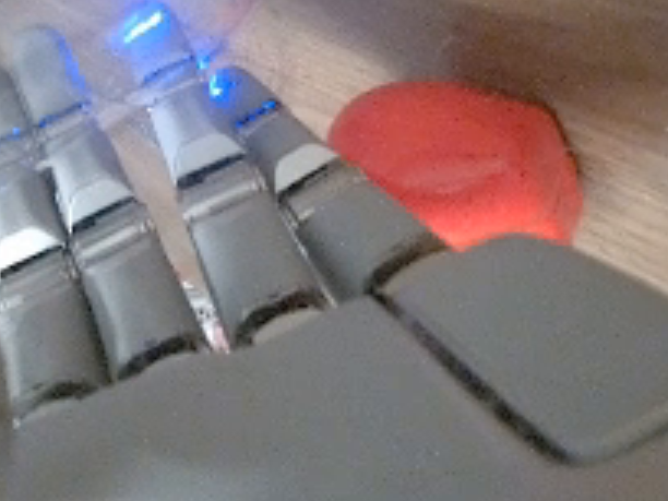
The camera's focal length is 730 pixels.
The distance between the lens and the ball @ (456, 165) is 176 mm.
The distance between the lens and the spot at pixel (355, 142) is 189 mm.
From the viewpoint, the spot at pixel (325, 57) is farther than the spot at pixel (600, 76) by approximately 72 mm.
